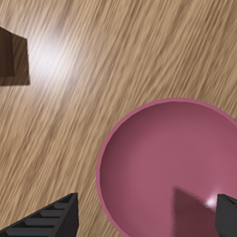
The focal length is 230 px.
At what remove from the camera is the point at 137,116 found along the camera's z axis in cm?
18.3

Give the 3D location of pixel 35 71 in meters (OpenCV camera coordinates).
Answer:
(-0.074, -0.042, 0.209)

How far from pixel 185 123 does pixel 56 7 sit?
14.9cm

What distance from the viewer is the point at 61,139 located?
0.693 feet

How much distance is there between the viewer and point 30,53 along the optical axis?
0.208 meters

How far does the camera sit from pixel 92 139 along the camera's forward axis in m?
0.209

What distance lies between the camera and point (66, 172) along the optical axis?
0.699ft

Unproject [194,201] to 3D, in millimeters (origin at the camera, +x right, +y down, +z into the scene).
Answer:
(66, 72, 201)

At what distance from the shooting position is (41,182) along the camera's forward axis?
0.216 meters

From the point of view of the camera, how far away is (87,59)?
20.4 centimetres

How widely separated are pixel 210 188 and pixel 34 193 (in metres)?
0.159

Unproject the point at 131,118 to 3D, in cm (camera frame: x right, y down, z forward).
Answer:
(1.0, 0.0, 18.1)

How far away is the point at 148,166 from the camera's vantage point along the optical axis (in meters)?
0.202

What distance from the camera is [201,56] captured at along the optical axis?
7.70 inches
